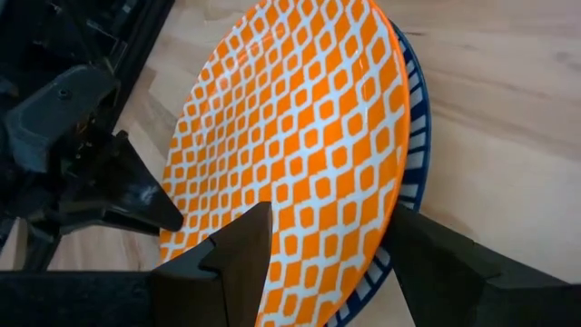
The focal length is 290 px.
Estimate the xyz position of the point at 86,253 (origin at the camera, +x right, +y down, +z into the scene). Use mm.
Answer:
(-296, 125, 417)

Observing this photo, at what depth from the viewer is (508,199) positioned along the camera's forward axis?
0.112 metres

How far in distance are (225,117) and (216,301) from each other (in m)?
0.207

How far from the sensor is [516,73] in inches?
4.84

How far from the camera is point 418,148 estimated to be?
0.113 m

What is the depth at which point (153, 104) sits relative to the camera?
1.345ft

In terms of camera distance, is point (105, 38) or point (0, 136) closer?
point (0, 136)

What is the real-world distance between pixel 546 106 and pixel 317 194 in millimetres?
105

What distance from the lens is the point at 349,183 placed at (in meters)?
0.142

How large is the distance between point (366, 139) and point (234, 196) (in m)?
0.113

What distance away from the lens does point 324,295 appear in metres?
0.125

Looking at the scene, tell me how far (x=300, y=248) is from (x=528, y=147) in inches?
4.32

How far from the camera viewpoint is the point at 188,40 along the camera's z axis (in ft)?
1.298

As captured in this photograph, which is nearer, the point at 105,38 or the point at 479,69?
the point at 479,69

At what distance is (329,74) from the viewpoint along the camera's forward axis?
0.570ft

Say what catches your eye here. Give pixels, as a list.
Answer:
- blue-rimmed plate (417, 136)

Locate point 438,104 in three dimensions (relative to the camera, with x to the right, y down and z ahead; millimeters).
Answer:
(70, -30, 141)
